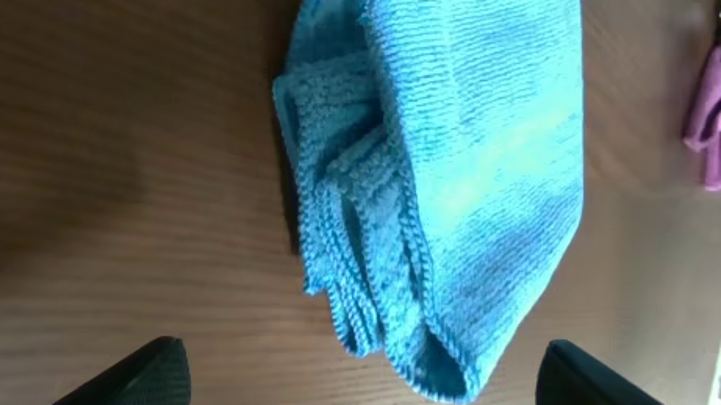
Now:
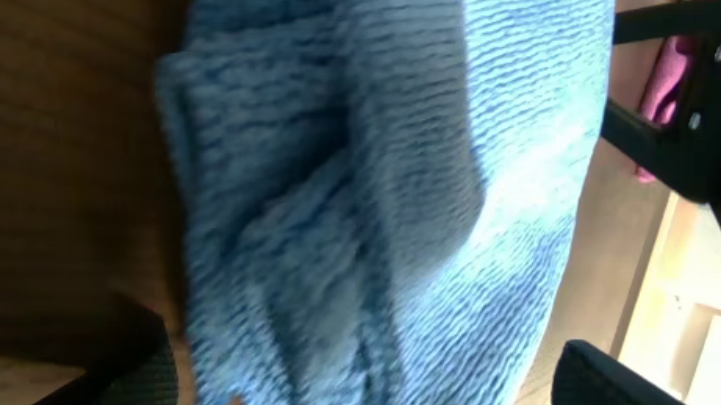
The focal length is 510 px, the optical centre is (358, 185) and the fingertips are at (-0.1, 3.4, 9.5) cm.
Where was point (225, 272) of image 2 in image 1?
[319, 189]
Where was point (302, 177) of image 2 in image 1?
[359, 137]
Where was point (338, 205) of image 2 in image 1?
[379, 149]
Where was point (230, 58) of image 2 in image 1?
[311, 74]
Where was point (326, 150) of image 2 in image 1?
[371, 124]
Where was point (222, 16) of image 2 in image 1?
[305, 55]
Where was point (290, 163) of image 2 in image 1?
[349, 128]
